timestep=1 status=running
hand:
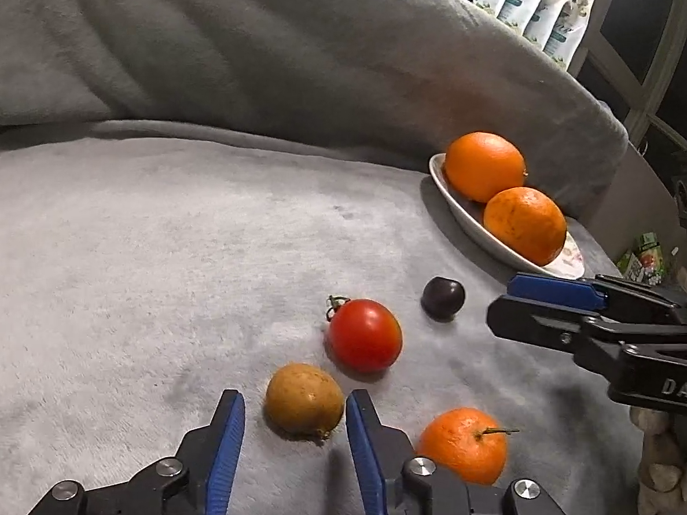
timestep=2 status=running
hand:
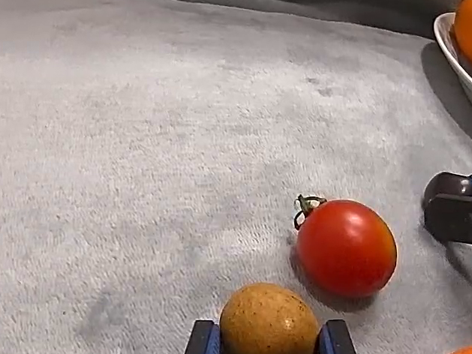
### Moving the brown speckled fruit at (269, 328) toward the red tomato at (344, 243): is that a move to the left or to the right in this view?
right

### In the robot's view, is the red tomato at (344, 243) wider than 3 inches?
no

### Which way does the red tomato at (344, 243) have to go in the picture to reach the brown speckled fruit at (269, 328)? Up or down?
down

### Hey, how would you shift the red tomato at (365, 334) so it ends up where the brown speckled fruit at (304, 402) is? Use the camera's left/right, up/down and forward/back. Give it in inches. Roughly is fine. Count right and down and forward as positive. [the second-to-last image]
[-1, 1, -1]

